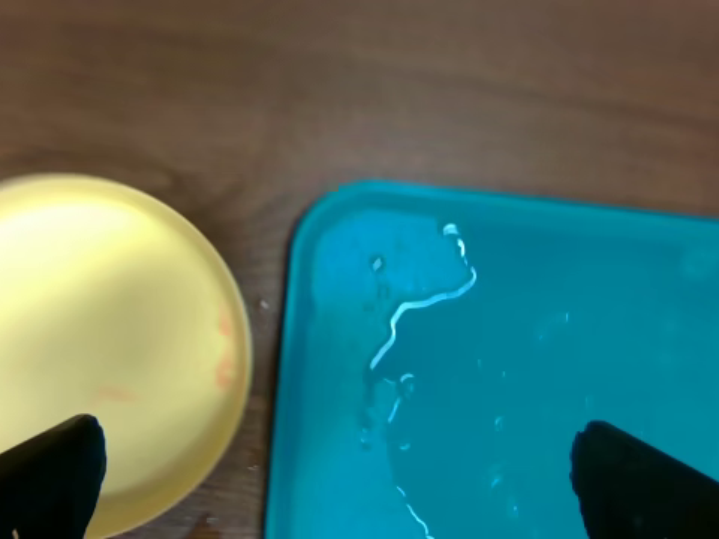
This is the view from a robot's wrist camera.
**am i left of the plate @ column 57, row 309
Yes or no?**
No

**By how much should the gripper move forward to bring its tips level with the plate @ column 57, row 309 in centimetres?**
Approx. 15.8 cm

